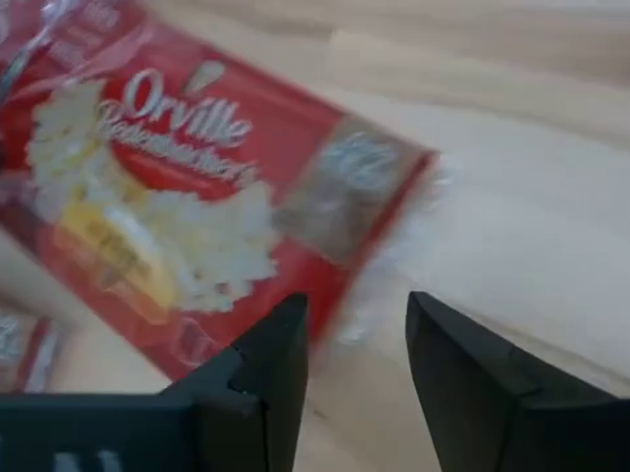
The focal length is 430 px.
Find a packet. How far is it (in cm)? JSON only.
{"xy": [198, 192], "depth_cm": 16.3}
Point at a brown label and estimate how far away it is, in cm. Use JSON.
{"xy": [361, 164], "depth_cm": 14.5}
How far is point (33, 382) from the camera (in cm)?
16.6
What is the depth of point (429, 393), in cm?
8.8
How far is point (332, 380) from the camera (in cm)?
13.5
